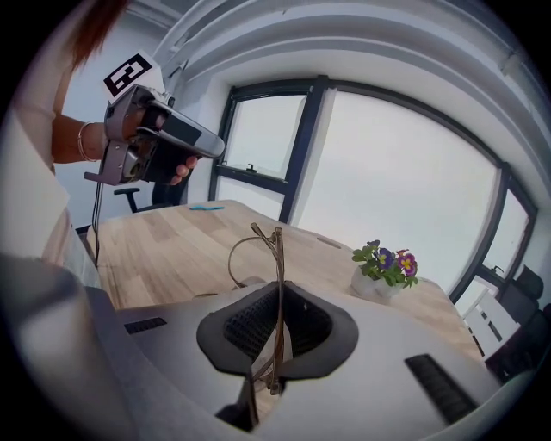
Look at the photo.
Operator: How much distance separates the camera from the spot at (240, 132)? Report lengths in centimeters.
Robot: Roughly 110.3 cm from the viewpoint.
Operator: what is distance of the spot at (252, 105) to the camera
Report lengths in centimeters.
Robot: It's roughly 97.3 cm from the lens.
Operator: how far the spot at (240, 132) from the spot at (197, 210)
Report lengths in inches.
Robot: Just about 38.3 in.
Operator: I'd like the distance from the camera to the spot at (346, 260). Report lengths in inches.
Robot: Its depth is about 18.8 in.
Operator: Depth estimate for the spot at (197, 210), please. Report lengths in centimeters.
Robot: Roughly 56.5 cm from the viewpoint.
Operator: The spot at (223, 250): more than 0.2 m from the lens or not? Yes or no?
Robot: Yes
